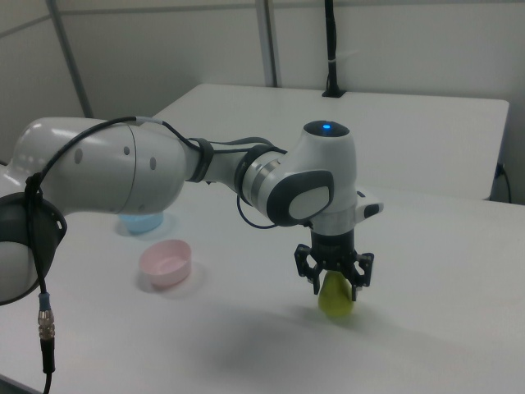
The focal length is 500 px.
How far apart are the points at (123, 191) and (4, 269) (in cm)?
14.6
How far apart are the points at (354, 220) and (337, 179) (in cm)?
10.0
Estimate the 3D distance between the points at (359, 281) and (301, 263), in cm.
10.9
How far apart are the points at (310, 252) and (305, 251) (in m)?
0.011
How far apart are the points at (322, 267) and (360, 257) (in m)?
0.070
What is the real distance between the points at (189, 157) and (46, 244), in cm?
26.9
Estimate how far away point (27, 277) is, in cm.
48.3
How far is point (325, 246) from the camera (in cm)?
83.4
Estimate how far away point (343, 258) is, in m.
0.870
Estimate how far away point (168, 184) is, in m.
0.587
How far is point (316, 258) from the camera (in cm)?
89.1
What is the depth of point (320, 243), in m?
0.835
